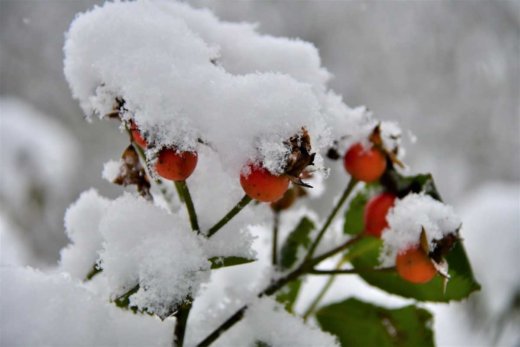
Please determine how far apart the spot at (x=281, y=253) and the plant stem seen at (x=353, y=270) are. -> about 0.037 m
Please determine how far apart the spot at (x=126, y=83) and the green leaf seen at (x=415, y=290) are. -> about 0.119 m
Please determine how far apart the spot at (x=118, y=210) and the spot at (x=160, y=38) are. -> about 0.042 m
